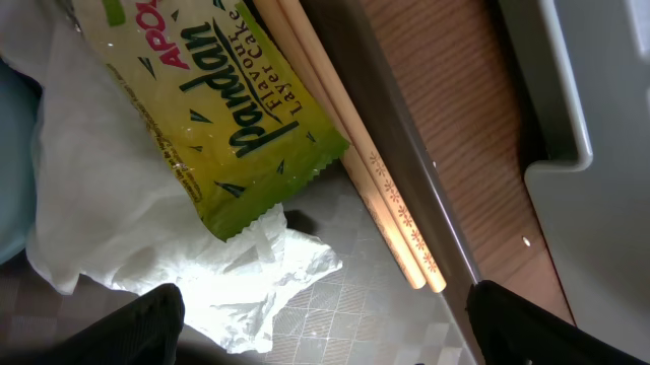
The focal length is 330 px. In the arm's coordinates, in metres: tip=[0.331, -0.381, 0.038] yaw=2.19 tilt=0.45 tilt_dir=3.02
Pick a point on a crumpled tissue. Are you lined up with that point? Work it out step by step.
Crumpled tissue: at (234, 284)
Going straight down, the gripper lands at: (301, 265)
Error right in the image: about -0.024 m
Error up in the image: about -0.004 m
Image right, in the arm's axes = (cos(yaw), sin(yaw)) = (cos(2.19), sin(2.19)) = (-0.580, 0.814)
Image up, in the arm's axes = (-sin(yaw), cos(yaw)) = (-0.814, -0.580)
Move = error right * image right + error up * image up = -0.024 * (-0.580, 0.814) + (-0.004) * (-0.814, -0.580) = (0.017, -0.017) m
Goal = tip + move = (0.331, -0.381) + (0.017, -0.017) = (0.348, -0.398) m
Length of the move = sqrt(0.017^2 + (-0.017)^2) = 0.024 m
Lined up (within 0.02 m)? 0.024 >= 0.02, so no
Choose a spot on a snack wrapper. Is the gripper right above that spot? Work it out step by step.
Snack wrapper: at (212, 112)
Going straight down, the gripper lands at: (301, 265)
Error right in the image: about -0.028 m
Error up in the image: about 0.053 m
Image right, in the arm's axes = (cos(yaw), sin(yaw)) = (cos(2.19), sin(2.19)) = (-0.580, 0.814)
Image up, in the arm's axes = (-sin(yaw), cos(yaw)) = (-0.814, -0.580)
Move = error right * image right + error up * image up = -0.028 * (-0.580, 0.814) + 0.053 * (-0.814, -0.580) = (-0.027, -0.054) m
Goal = tip + move = (0.331, -0.381) + (-0.027, -0.054) = (0.304, -0.435) m
Length of the move = sqrt((-0.027)^2 + (-0.054)^2) = 0.060 m
Lined up (within 0.02 m)? 0.060 >= 0.02, so no
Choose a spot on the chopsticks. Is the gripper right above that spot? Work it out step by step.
Chopsticks: at (376, 193)
Going straight down, the gripper lands at: (301, 265)
Error right in the image: about 0.032 m
Error up in the image: about 0.025 m
Image right, in the arm's axes = (cos(yaw), sin(yaw)) = (cos(2.19), sin(2.19)) = (-0.580, 0.814)
Image up, in the arm's axes = (-sin(yaw), cos(yaw)) = (-0.814, -0.580)
Move = error right * image right + error up * image up = 0.032 * (-0.580, 0.814) + 0.025 * (-0.814, -0.580) = (-0.039, 0.012) m
Goal = tip + move = (0.331, -0.381) + (-0.039, 0.012) = (0.292, -0.369) m
Length of the move = sqrt((-0.039)^2 + 0.012^2) = 0.041 m
Lined up (within 0.02 m)? 0.041 >= 0.02, so no
